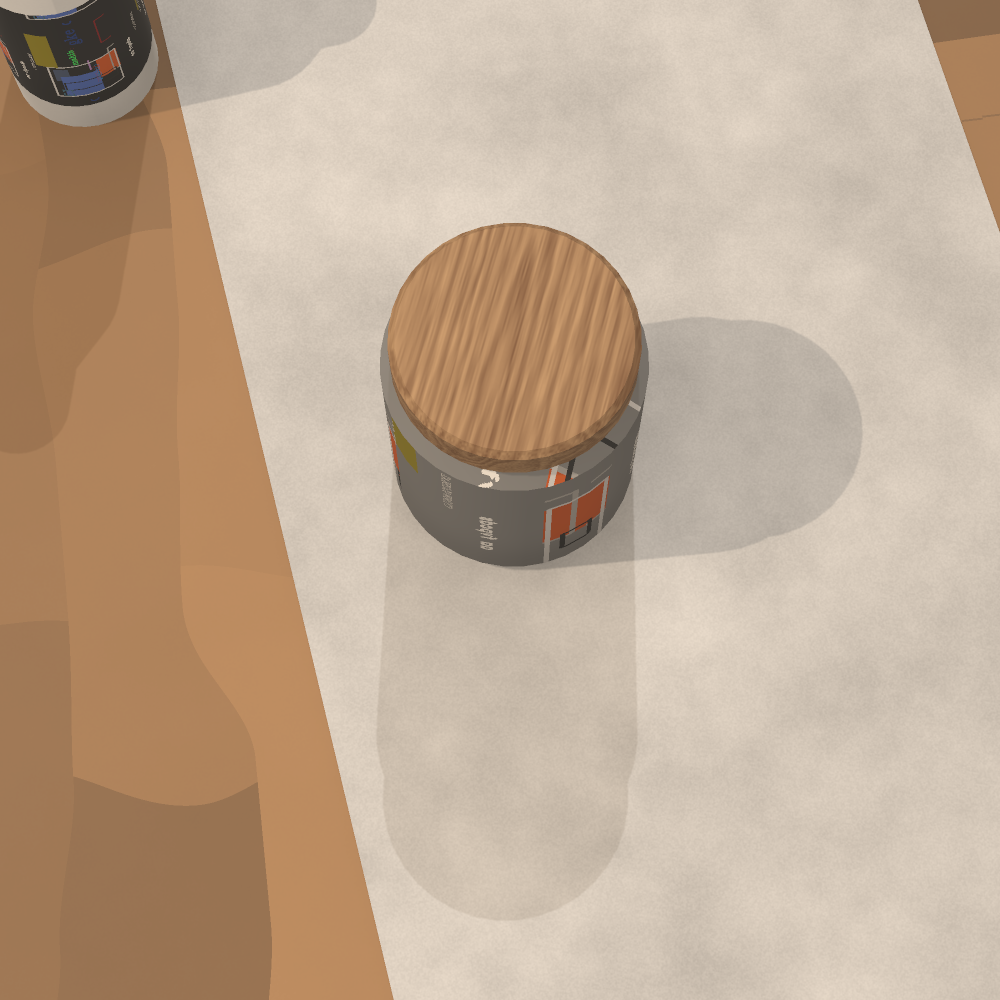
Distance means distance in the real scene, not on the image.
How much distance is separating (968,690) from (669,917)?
0.118 metres

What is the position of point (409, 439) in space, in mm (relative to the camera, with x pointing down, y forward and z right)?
(-17, 634, -26)

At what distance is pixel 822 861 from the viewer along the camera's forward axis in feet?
2.243

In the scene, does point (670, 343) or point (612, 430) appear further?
point (670, 343)

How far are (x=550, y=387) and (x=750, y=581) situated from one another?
0.126 metres

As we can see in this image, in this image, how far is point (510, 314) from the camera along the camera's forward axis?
62.5cm

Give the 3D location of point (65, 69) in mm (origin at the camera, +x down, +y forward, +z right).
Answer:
(-138, 720, -140)

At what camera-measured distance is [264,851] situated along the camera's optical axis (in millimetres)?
686

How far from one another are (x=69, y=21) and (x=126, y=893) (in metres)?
0.269

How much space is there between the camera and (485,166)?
75.3cm

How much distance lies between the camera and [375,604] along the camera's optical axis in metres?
0.708

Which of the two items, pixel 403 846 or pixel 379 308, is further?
pixel 379 308

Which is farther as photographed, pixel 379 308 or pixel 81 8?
pixel 379 308

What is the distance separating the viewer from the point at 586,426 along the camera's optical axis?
0.615m

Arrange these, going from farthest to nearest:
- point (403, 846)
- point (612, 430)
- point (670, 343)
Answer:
point (670, 343)
point (403, 846)
point (612, 430)

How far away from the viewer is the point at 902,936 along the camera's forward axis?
677 millimetres

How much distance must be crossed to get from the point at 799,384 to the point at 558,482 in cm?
13.2

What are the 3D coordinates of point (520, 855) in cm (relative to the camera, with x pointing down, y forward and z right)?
(10.9, 68.4, 0.6)

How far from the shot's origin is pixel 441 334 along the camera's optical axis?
62.3 centimetres

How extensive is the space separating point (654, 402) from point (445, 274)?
0.405 ft

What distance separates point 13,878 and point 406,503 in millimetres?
167

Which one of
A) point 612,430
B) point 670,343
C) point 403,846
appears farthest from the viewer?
point 670,343

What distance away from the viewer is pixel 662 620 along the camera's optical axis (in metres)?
0.706
